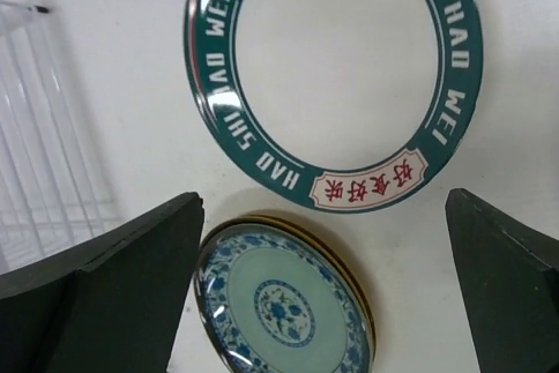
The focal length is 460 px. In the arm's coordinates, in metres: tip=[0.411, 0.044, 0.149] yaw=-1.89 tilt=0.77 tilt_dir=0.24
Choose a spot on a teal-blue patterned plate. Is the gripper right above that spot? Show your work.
Teal-blue patterned plate: at (287, 323)
Going straight down, the gripper lands at: (432, 127)
Gap right in the picture ≈ -0.101 m
Gap up in the picture ≈ -0.157 m
Picture right, in the arm's axes = (cos(yaw), sin(yaw)) = (cos(-1.89), sin(-1.89)) = (-0.314, -0.949)
Picture up, in the arm's axes = (-sin(yaw), cos(yaw)) = (0.949, -0.314)
Move = gap right × picture right + gap up × picture up = -0.101 × (-0.314, -0.949) + (-0.157) × (0.949, -0.314) = (-0.117, 0.145) m
Goal = tip + move = (0.411, 0.044) + (-0.117, 0.145) = (0.294, 0.189) m
Length of the move = √((-0.117)² + 0.145²) = 0.186 m
Lined up (within 0.02 m)? 0.186 ≥ 0.02, so no
